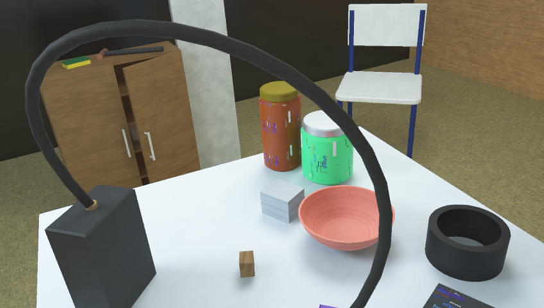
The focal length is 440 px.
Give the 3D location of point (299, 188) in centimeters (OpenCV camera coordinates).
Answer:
(4.2, 5.4, 67.5)

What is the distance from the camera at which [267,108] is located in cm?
74.0

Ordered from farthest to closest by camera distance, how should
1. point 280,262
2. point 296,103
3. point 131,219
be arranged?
point 296,103 > point 280,262 > point 131,219

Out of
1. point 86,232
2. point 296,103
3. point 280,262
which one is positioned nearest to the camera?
point 86,232

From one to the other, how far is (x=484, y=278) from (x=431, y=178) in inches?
9.39

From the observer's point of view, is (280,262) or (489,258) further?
(280,262)

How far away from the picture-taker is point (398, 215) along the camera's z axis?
667 millimetres

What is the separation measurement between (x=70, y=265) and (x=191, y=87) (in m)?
2.005

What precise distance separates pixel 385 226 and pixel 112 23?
0.858 feet

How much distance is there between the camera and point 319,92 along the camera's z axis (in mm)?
305

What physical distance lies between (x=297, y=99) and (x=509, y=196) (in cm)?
190.9

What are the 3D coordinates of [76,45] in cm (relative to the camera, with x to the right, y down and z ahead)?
(-14.4, -8.0, 32.5)

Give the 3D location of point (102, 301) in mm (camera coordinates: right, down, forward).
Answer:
(-191, 166, 497)

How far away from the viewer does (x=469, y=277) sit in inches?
21.27

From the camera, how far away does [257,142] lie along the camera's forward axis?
292.9cm

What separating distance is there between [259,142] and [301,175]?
2.158 m

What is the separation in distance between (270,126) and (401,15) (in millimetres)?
1952

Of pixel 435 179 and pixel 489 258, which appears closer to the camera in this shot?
pixel 489 258

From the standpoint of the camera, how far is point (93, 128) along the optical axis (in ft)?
6.843

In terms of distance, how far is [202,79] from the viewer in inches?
95.31

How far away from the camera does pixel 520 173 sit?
7.885ft

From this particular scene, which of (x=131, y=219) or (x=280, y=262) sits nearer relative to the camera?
(x=131, y=219)

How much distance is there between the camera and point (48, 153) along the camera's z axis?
42.7 cm
